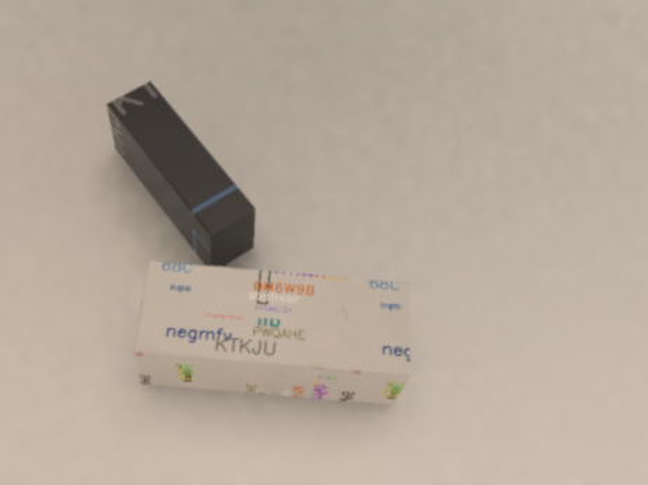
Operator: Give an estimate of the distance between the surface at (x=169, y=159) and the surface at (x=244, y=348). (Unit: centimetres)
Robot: 7.4
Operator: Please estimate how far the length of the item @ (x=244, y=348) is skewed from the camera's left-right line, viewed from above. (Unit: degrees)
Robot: 3
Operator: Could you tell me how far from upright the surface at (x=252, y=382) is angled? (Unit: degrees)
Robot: 0
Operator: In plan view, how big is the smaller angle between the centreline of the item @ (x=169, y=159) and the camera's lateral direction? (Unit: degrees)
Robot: 52
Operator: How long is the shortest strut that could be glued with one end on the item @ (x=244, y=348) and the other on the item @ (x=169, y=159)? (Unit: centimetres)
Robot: 1.1
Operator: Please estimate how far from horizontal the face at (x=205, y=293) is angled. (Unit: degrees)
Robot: 0
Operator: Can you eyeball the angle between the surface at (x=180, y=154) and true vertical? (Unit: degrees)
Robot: 90
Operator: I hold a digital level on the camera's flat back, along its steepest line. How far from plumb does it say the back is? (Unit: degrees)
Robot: 62
